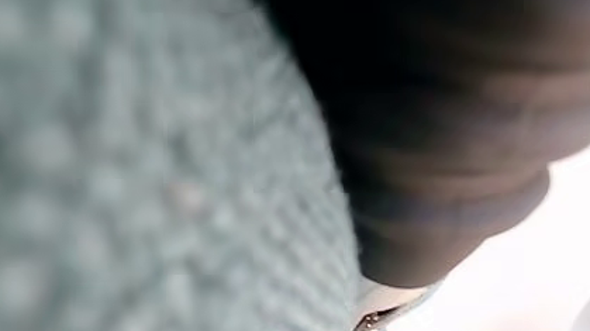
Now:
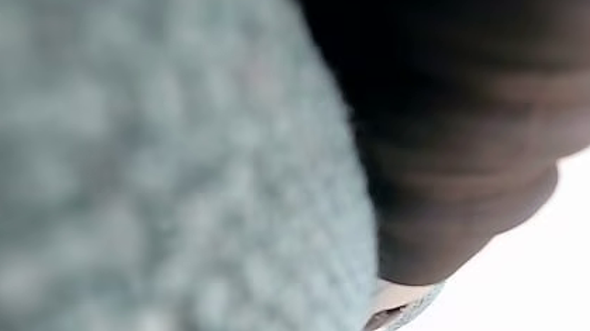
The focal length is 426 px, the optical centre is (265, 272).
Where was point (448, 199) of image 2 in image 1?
on the gripper
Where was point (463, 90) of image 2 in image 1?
on the gripper
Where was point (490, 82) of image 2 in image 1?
on the gripper
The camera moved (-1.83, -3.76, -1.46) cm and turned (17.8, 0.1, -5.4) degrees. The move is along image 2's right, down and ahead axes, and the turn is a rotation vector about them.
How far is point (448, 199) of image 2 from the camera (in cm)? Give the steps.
Same point in image 1: it moves with the camera, so can't triangulate
Estimated depth ≈ 6.4 cm
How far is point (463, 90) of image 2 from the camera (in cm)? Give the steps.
Same point in image 1: it moves with the camera, so can't triangulate
Estimated depth ≈ 5.0 cm
